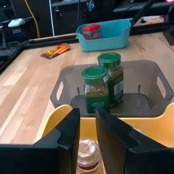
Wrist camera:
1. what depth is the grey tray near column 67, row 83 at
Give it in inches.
14.6 inches.
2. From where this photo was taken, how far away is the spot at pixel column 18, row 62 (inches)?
25.8 inches.
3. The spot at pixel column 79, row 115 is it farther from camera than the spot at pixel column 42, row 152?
Yep.
